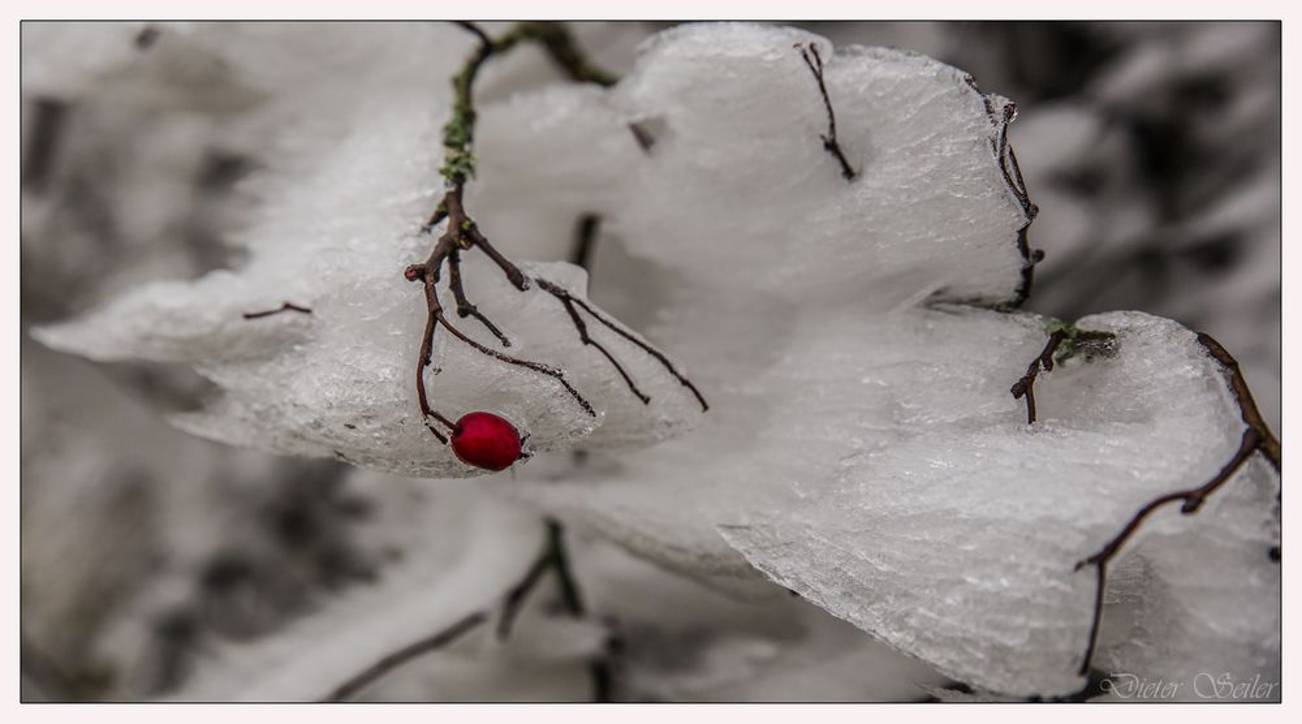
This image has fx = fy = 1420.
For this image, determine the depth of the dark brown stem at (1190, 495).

213 mm

